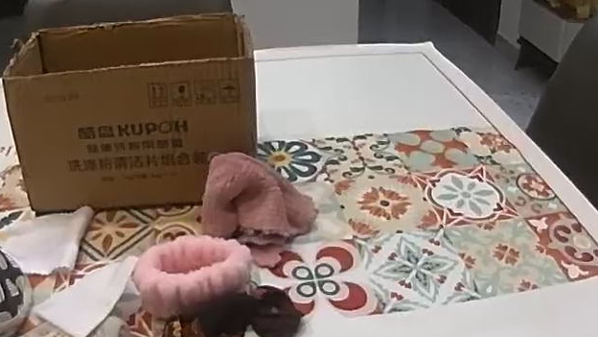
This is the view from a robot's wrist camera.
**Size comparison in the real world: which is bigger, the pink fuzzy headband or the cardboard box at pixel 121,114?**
cardboard box

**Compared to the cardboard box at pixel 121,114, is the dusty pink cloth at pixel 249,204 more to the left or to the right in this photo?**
right

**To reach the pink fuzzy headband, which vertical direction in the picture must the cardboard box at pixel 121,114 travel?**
down

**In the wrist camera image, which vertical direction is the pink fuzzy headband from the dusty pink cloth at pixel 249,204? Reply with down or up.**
down

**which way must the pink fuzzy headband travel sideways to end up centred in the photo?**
right

